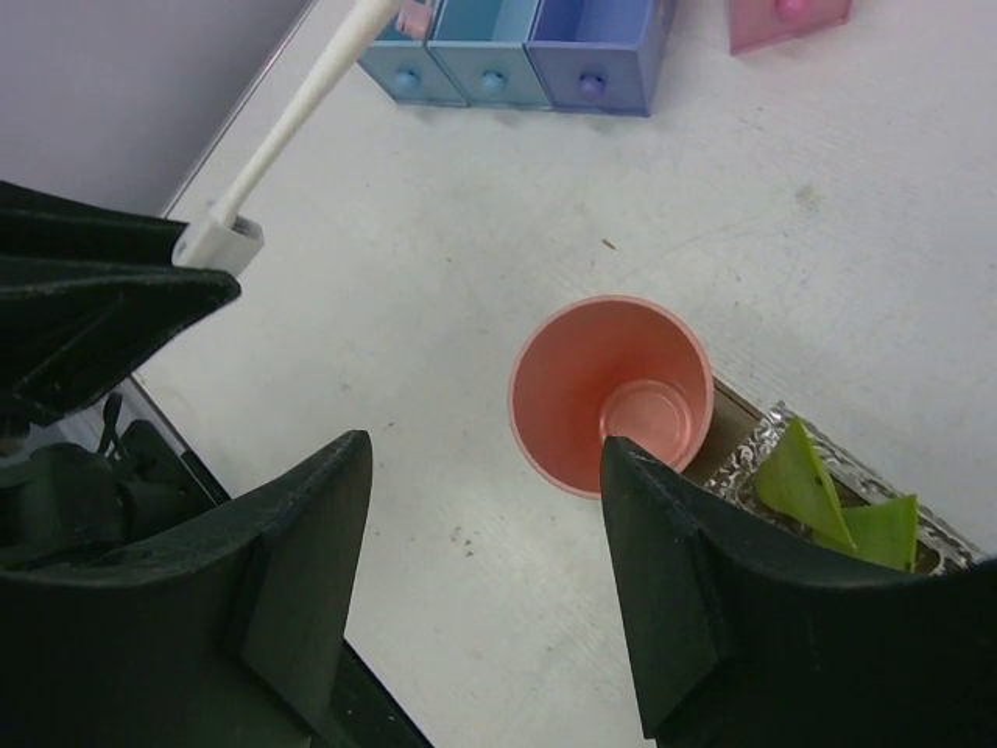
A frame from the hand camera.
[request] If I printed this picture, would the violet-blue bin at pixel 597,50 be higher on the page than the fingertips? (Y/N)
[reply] Y
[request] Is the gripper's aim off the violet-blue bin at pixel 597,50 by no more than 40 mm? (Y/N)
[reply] N
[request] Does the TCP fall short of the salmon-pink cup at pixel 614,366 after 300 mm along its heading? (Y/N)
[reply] N
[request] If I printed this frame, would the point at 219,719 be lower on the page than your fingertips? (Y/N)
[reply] Y
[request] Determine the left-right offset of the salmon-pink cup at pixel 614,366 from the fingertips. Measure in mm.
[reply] right by 71
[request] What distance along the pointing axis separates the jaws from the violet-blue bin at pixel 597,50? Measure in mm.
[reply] 316
